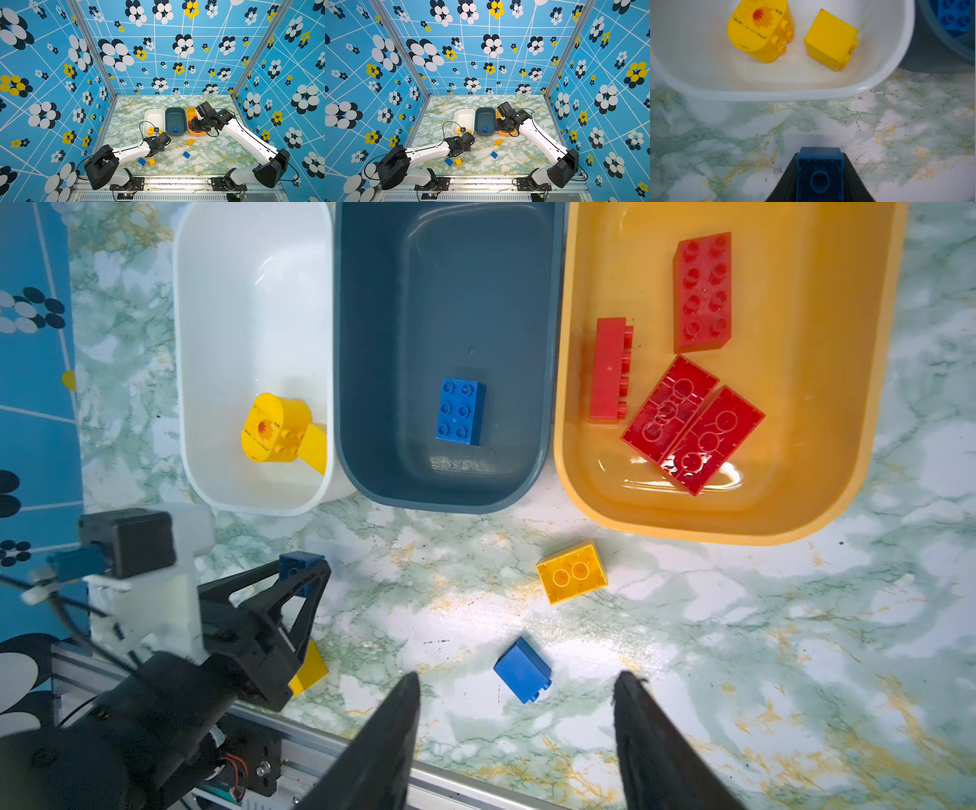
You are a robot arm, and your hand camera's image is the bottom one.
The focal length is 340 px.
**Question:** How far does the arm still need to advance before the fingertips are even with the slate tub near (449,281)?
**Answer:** 27.8 cm or so.

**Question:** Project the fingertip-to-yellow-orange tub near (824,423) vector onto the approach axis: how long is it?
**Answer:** 13.8 cm from the fingertips.

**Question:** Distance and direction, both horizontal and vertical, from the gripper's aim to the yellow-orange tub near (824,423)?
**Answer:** 18.8 cm to the right and 3.3 cm up.

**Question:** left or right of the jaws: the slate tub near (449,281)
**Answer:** For the slate tub near (449,281), it's left.

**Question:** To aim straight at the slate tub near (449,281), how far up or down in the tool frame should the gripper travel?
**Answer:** Just 11.2 cm up.

